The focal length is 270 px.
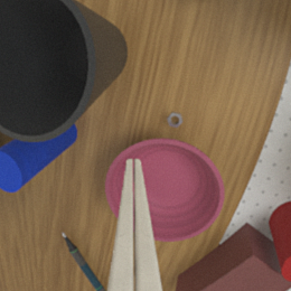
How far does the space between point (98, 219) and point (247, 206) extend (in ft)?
0.43

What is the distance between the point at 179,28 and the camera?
165mm

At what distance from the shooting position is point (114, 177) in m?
0.19

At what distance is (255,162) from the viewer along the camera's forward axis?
189 millimetres

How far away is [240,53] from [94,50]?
0.365 feet

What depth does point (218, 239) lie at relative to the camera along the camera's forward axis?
0.22 metres

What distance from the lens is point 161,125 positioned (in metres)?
0.19

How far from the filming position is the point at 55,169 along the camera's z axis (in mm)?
226

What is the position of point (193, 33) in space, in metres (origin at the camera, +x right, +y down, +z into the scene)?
(0.032, -0.074, 0.165)

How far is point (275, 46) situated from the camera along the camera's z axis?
157 mm

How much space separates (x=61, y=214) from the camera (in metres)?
0.24

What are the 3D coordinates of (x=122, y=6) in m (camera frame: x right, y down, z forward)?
(-0.015, -0.095, 0.166)

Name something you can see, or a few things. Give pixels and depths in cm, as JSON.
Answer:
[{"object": "cylinder", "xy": [26, 159], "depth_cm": 14.4}, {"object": "cup", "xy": [39, 60], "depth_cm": 15.7}, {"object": "nut", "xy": [172, 123], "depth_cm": 18.7}, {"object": "bowl", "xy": [171, 187], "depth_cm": 20.5}]
